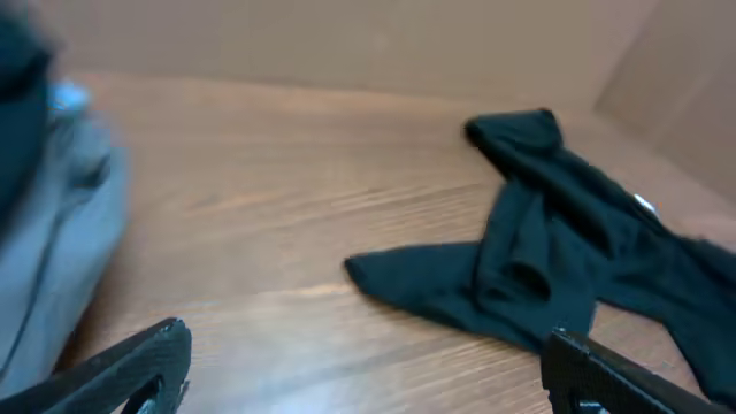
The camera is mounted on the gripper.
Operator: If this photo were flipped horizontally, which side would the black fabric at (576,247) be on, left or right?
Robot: Left.
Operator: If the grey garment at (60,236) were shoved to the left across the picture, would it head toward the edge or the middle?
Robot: The edge.
